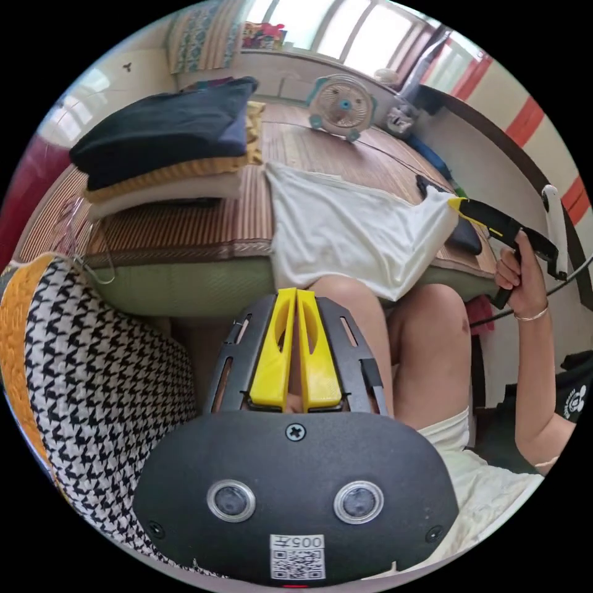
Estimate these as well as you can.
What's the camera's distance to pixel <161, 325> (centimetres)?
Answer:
The depth is 37.3 centimetres.
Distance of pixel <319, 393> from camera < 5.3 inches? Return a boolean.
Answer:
True
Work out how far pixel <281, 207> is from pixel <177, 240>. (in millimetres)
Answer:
I get 201 millimetres.
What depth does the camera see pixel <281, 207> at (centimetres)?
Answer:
The depth is 30.3 centimetres.
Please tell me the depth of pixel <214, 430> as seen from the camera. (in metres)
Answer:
Maybe 0.045 metres.
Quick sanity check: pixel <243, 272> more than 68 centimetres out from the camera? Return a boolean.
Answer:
False
